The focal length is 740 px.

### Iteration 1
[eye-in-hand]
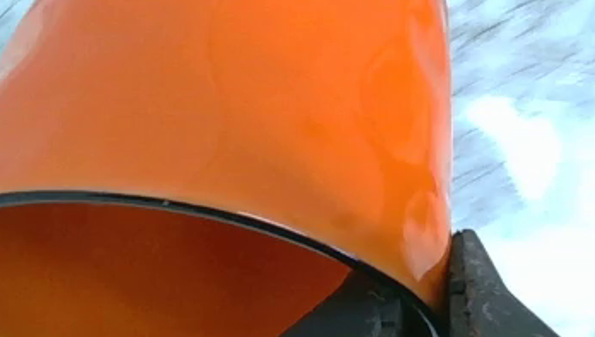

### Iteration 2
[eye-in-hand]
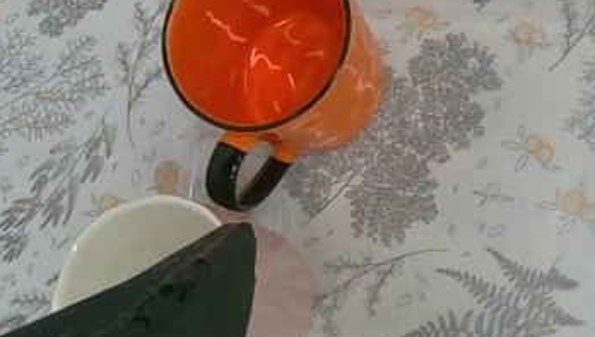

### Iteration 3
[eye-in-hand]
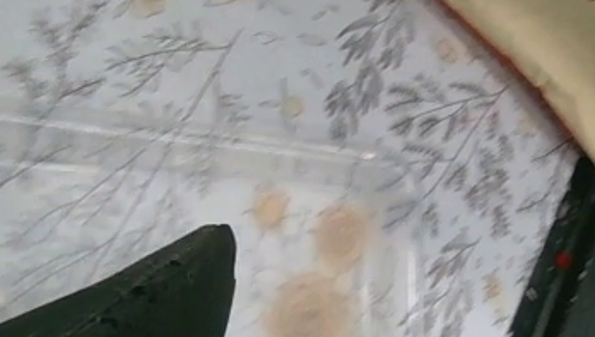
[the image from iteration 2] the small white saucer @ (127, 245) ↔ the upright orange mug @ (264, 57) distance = 14.6 centimeters.
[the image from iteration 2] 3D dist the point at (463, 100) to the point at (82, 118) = 22.2 centimeters.

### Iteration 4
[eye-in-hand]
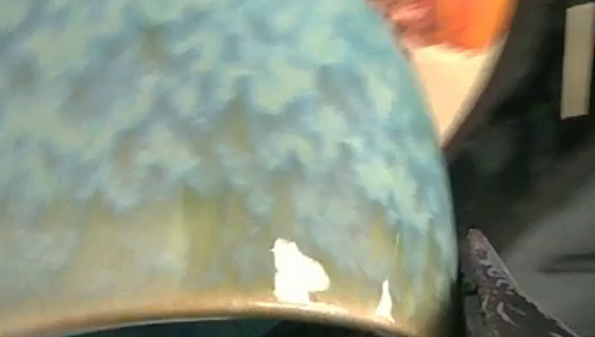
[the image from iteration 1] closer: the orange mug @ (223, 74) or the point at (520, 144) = The orange mug @ (223, 74).
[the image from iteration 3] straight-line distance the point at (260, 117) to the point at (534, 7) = 16.5 centimeters.
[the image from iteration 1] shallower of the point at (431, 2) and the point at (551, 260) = The point at (431, 2).
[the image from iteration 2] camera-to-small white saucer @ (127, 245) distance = 31.2 centimeters.
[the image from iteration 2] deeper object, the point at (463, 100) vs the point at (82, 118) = The point at (82, 118).
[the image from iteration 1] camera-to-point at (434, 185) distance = 12.2 centimeters.
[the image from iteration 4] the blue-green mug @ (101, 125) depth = 9.1 centimeters.
